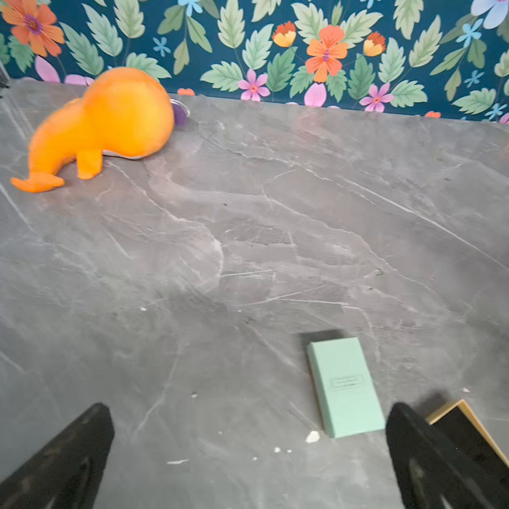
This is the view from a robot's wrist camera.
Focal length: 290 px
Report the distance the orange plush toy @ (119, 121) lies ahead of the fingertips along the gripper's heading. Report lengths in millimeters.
340 millimeters
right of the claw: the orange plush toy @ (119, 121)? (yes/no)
no
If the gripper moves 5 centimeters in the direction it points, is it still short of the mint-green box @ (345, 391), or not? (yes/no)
yes
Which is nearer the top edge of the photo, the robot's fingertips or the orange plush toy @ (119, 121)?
the orange plush toy @ (119, 121)
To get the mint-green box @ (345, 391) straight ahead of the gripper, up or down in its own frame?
down
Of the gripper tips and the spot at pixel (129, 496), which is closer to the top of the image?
the gripper tips
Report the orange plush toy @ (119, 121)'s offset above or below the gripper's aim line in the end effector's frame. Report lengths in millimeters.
up by 66 millimeters
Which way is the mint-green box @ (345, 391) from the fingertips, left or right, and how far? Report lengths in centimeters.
right by 8.5 centimeters
